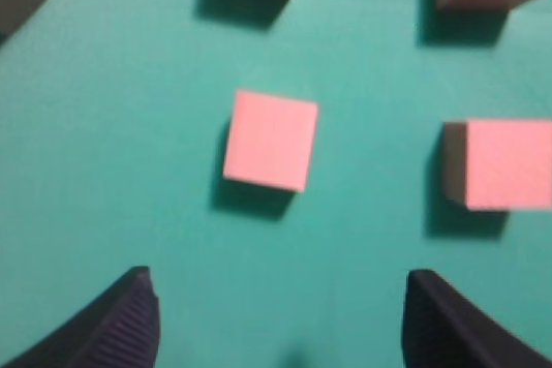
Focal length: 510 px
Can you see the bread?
no
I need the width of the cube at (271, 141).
3.0cm
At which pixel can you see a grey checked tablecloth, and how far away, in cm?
I can't tell, because I don't see any grey checked tablecloth.
